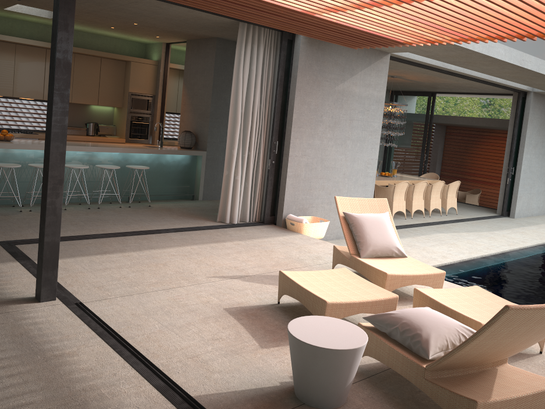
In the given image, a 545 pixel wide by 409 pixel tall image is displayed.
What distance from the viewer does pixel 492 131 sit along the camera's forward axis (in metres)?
18.3

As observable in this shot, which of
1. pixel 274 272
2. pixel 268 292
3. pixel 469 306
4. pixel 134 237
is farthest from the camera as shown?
pixel 134 237

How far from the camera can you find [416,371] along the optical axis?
307 cm

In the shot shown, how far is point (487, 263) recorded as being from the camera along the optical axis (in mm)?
8241

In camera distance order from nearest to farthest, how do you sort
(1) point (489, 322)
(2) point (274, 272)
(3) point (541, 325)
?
1. (1) point (489, 322)
2. (3) point (541, 325)
3. (2) point (274, 272)

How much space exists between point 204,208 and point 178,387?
5.68m

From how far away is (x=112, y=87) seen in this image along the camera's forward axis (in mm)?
10206

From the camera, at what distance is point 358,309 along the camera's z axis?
13.4 feet

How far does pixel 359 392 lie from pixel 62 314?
2.19 meters

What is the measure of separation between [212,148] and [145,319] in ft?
18.7

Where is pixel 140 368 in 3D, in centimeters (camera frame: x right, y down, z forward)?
(-80, 99, 320)

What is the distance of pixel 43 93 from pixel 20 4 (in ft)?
5.43

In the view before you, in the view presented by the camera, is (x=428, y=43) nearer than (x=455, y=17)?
No

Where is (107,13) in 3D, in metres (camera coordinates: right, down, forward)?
(-2.51, -2.91, 7.61)

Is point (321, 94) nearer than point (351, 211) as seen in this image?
No

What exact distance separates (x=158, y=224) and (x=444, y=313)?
4234mm

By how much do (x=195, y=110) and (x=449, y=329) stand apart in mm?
7213

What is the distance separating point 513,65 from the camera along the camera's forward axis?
351 inches

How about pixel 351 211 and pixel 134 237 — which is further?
pixel 134 237

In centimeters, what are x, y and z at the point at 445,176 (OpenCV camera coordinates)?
(658, -106, 1970)

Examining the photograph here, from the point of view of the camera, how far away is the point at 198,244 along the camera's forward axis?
633cm

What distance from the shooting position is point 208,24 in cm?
773

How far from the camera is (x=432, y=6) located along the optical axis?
4.65 m
